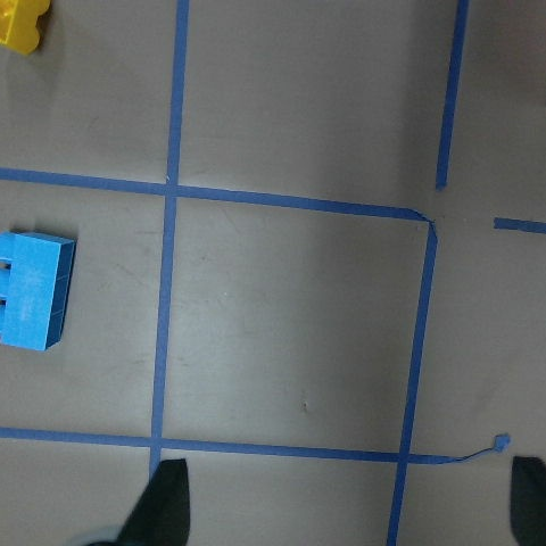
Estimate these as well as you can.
L/R of the blue block w.r.t. gripper: Left.
the blue block along-axis offset from the fingertips: 28.5 centimetres.
wrist-cam vertical offset from the tool axis to the blue block: Up 1.5 centimetres.
